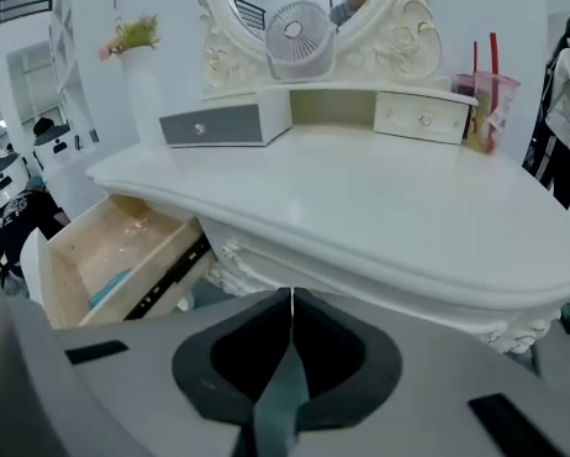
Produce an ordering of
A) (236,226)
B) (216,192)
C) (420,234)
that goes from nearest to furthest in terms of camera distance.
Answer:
1. (420,234)
2. (236,226)
3. (216,192)

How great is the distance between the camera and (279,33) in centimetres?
26.2

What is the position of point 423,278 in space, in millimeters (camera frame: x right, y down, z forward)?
(83, 33, 97)

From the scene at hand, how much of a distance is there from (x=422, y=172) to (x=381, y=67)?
11.89 inches

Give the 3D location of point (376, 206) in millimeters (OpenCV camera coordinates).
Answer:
(79, -17, 149)

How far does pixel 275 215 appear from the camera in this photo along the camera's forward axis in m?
0.151

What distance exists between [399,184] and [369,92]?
0.244 metres

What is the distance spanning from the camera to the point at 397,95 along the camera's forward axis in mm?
239

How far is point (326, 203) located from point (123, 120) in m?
1.254

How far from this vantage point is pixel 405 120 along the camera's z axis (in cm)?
25.9

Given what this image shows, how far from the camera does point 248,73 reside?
409 mm

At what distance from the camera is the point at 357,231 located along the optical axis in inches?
5.11

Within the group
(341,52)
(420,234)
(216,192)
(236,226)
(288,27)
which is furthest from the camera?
(341,52)

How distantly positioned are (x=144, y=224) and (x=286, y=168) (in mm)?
373

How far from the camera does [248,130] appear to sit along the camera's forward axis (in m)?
0.261

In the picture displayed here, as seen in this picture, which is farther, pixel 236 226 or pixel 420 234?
pixel 236 226

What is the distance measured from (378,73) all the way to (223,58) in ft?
1.427

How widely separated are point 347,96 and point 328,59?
0.087m

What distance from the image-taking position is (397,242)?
11.8cm

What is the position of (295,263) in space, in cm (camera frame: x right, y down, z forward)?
(1.0, 3.4, 18.1)

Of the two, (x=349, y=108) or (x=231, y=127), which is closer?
(x=231, y=127)

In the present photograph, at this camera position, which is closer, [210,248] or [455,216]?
[455,216]

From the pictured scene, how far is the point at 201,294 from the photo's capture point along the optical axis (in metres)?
0.901
